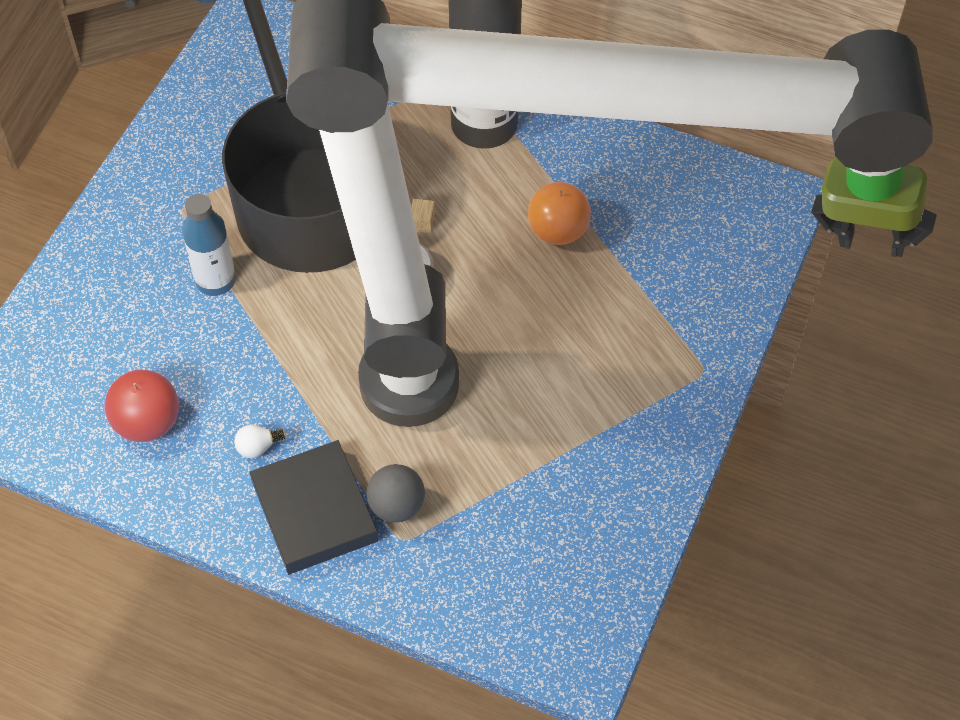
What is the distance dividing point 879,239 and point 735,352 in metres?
1.101

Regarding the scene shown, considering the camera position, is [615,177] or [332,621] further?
[615,177]

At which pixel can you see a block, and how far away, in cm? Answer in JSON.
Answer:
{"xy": [423, 214], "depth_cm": 209.7}

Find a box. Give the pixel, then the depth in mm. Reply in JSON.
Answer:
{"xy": [313, 507], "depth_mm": 1880}

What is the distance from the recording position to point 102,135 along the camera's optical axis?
3.142m

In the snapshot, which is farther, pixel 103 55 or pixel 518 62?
pixel 103 55

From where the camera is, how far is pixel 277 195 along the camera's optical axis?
2138mm

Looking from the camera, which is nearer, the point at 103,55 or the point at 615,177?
the point at 615,177

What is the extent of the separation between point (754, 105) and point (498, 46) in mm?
238

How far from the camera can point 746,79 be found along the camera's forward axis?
1.516 meters

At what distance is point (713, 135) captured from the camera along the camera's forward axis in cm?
234.3

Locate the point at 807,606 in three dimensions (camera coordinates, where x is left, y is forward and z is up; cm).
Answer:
(-51.6, 264.9, -38.8)

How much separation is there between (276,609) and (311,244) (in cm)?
82.2

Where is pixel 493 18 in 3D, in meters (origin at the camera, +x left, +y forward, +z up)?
(-0.016, 1.983, 0.403)

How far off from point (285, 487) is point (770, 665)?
102.4cm

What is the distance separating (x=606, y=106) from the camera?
4.969 ft

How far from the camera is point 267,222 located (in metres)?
2.002

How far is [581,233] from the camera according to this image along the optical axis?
2073 millimetres

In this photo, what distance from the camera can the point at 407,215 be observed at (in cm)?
168.6
